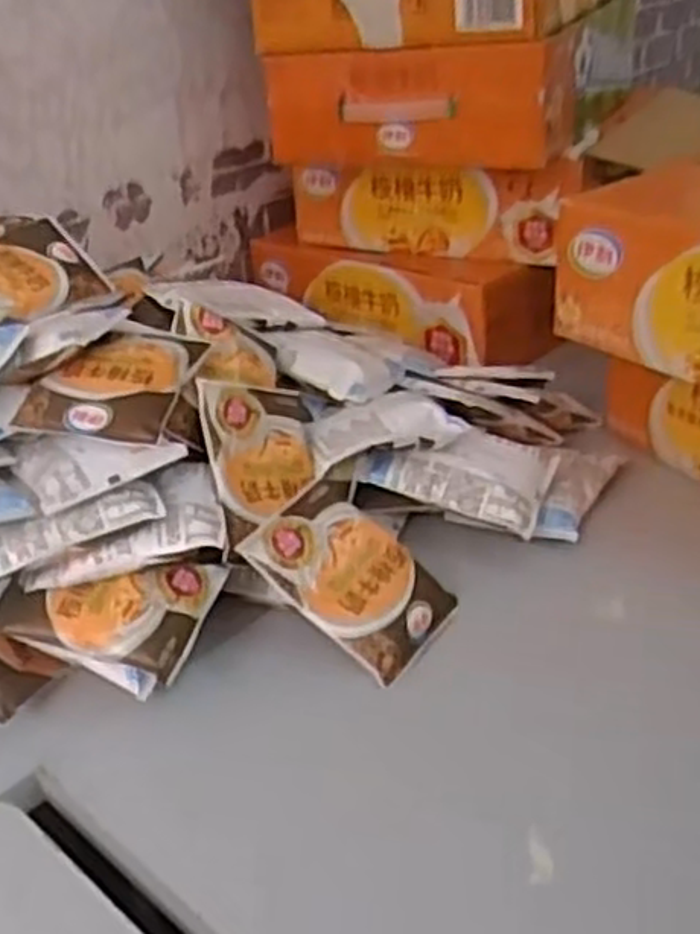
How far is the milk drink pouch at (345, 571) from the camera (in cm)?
69.0
